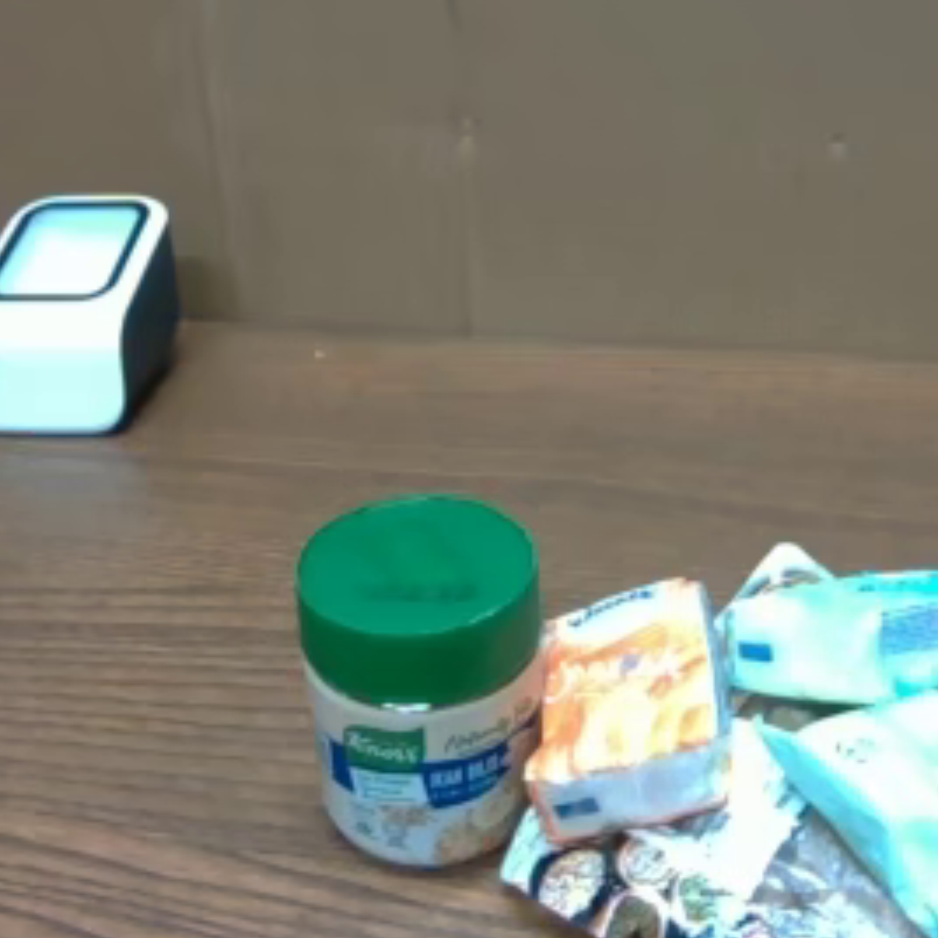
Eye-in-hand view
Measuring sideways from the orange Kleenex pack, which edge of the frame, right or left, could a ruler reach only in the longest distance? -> Left
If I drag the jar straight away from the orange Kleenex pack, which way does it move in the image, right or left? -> Left
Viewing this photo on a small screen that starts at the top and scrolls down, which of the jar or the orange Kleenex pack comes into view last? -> The orange Kleenex pack
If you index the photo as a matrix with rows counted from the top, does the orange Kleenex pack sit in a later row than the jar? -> Yes
